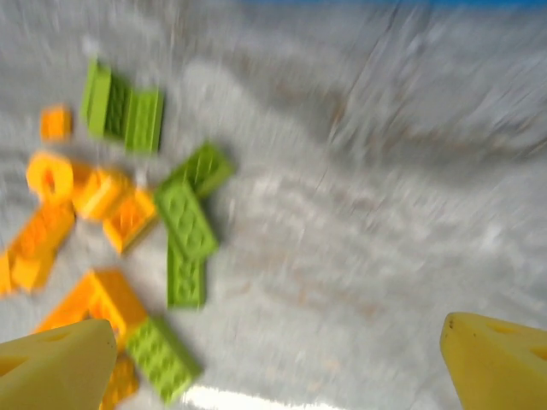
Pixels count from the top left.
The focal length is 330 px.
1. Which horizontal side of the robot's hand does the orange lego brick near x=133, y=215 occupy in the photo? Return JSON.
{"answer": "left"}
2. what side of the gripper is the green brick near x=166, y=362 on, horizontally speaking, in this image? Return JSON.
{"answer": "left"}
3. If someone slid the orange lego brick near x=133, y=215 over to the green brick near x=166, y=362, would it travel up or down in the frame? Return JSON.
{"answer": "down"}
